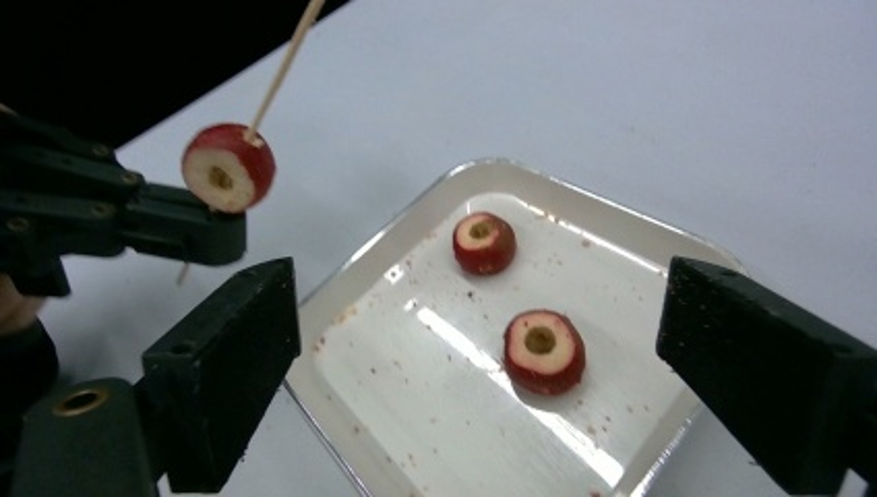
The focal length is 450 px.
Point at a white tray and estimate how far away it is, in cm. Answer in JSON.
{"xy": [420, 417], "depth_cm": 17.6}
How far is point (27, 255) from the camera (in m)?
0.143
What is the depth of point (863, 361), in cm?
5.8
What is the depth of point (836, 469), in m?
0.062
